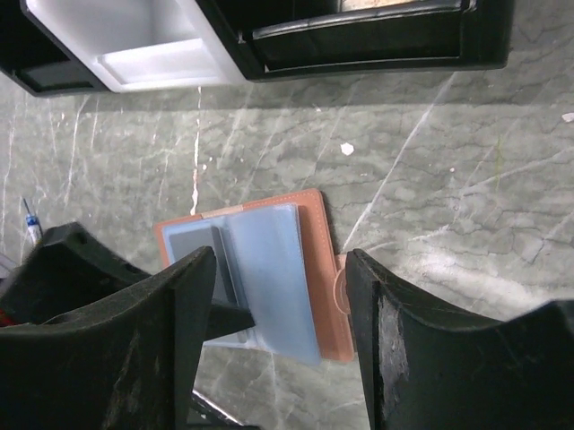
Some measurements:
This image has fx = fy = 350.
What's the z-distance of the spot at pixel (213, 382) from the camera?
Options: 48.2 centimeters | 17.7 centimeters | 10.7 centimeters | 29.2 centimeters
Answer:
29.2 centimeters
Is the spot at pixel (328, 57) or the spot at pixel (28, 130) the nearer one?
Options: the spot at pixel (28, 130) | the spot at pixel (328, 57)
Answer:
the spot at pixel (328, 57)
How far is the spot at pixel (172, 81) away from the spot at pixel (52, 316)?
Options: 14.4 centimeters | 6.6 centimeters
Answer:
14.4 centimeters
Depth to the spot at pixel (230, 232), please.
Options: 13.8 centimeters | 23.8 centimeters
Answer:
23.8 centimeters
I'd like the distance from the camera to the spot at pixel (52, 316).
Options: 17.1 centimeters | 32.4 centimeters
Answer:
17.1 centimeters
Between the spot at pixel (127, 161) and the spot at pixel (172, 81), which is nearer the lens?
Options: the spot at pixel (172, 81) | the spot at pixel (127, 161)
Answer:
the spot at pixel (172, 81)
